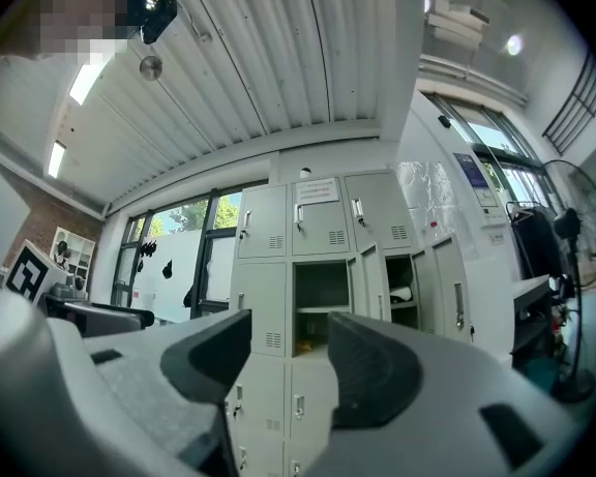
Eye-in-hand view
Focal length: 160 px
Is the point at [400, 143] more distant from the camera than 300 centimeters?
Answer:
No.
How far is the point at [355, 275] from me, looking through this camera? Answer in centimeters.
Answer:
63.3 centimeters.
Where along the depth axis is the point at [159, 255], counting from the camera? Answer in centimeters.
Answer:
185.8 centimeters.
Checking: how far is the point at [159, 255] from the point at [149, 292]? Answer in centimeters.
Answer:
97.6 centimeters.
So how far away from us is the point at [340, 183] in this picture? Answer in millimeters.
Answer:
795 millimeters.
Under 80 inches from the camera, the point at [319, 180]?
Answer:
Yes.
